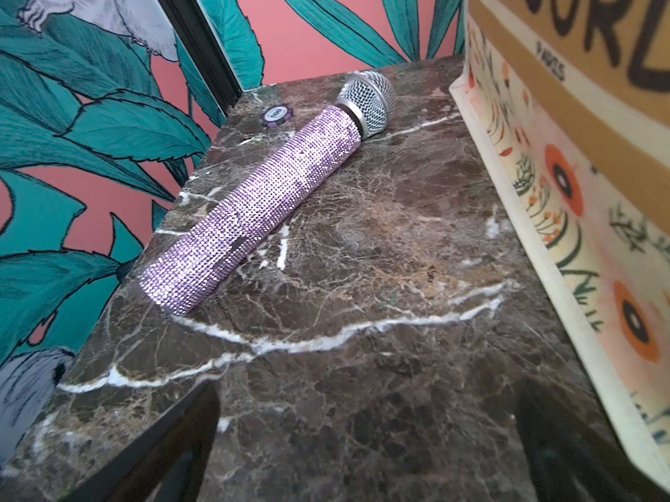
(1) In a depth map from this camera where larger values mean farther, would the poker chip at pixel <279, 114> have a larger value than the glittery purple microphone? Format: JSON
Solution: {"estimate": "yes"}
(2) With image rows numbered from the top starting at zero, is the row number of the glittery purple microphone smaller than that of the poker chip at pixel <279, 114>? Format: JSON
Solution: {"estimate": "no"}
